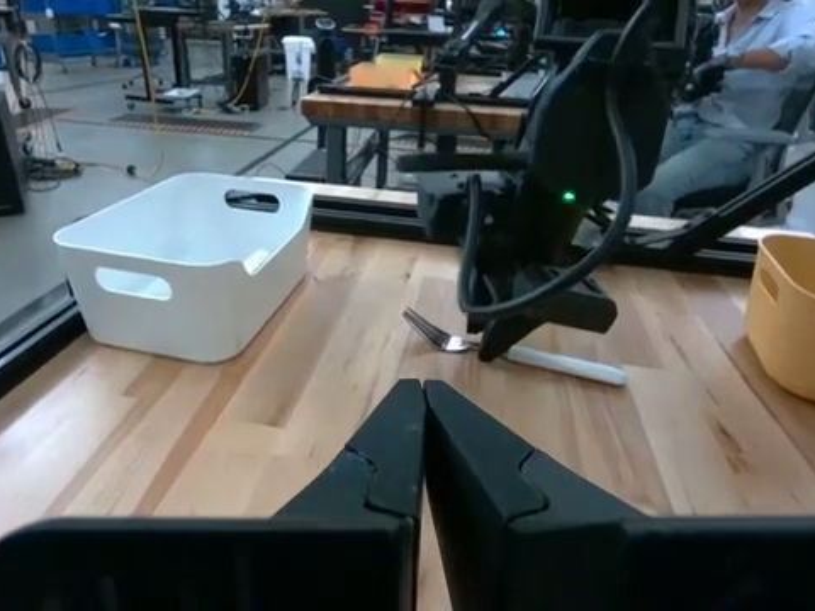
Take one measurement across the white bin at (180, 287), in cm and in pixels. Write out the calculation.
Real size ≈ 19.0 cm
Edge pixels: (60, 257), (302, 275)
Apparent size = √((302 − 60)² + (275 − 257)²) = 243 px
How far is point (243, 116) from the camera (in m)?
5.266
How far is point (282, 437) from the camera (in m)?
0.333
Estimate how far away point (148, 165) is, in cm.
375.9
